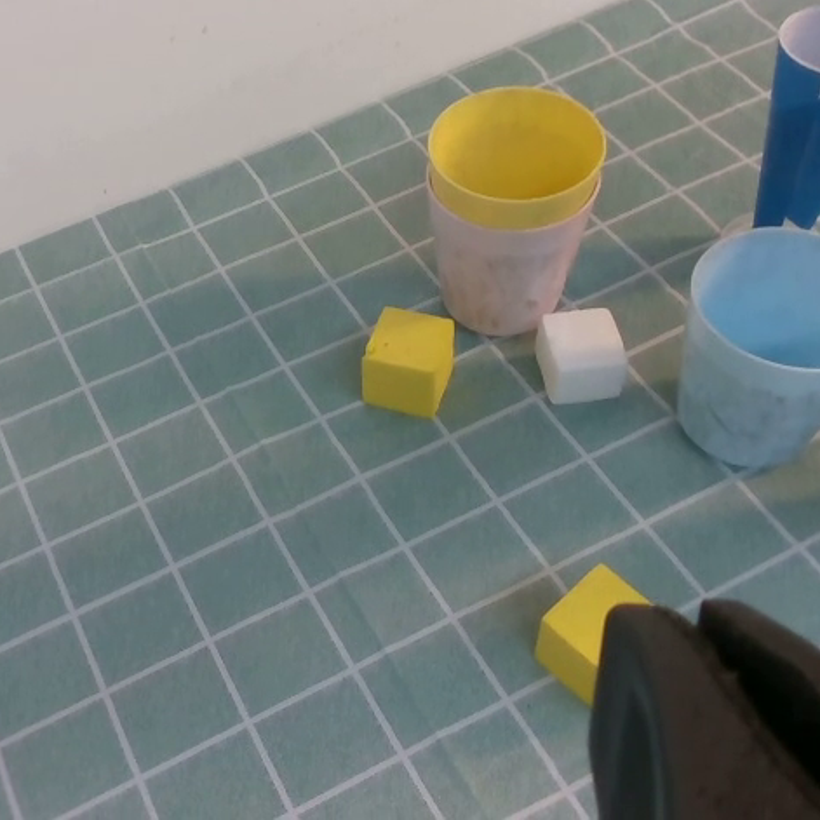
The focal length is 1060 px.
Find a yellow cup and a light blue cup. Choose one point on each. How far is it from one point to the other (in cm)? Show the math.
Yellow cup: pixel (514, 150), depth ~ 50.9 cm
Light blue cup: pixel (754, 376), depth ~ 41.7 cm
Gap in the image plane ~ 13.3 cm
Depth gap = 50.9 - 41.7 = 9.2 cm
Straight-line distance = sqrt(gap in the image plane**2 + depth gap**2) = sqrt(13.3**2 + 9.2**2) = 16.2 cm
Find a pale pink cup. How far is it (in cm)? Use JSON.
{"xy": [504, 279], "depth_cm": 50.0}
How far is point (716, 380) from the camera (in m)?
0.438
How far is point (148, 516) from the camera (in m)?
0.502
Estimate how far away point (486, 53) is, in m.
0.699
